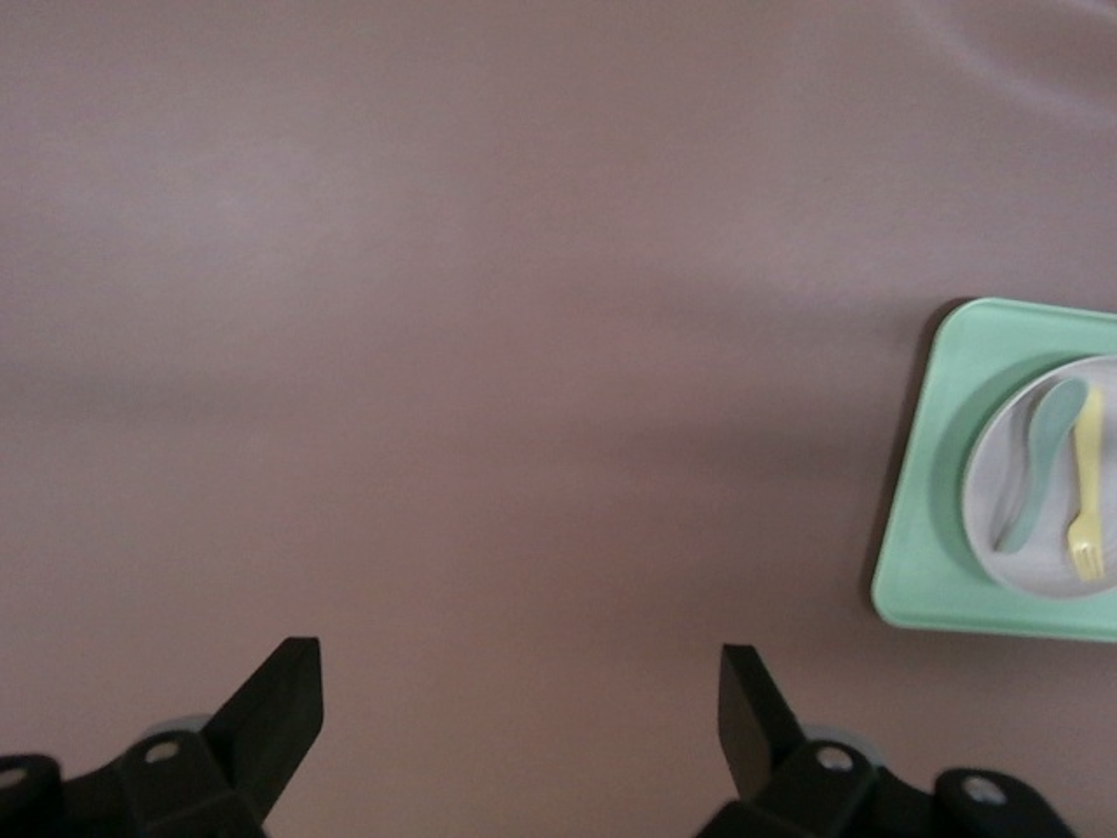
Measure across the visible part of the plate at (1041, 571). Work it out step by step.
Physical size: about 17.7 cm
Opposite edges: (1039, 377), (1039, 596)
Apparent size = 596 - 377 = 219 px
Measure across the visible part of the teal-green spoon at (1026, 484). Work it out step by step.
Physical size: about 14.0 cm
Opposite edges: (1000, 551), (1070, 379)
Apparent size = sqrt((1070 - 1000)^2 + (551 - 379)^2) = 186 px
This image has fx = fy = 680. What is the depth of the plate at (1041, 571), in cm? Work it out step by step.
Distance from the camera = focal length * physical size / apparent size = 680 * 17.7 / 219 = 55.0 cm
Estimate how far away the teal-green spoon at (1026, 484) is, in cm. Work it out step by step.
Distance from the camera = focal length * physical size / apparent size = 680 * 14.0 / 186 = 51.2 cm
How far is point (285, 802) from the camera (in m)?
0.55
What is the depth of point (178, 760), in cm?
10.3
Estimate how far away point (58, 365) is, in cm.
45.6
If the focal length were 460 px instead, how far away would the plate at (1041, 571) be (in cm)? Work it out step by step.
Distance from the camera = focal length * physical size / apparent size = 460 * 17.7 / 219 = 37.2 cm
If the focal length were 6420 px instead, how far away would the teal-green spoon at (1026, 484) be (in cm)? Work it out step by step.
Distance from the camera = focal length * physical size / apparent size = 6420 * 14.0 / 186 = 483.2 cm
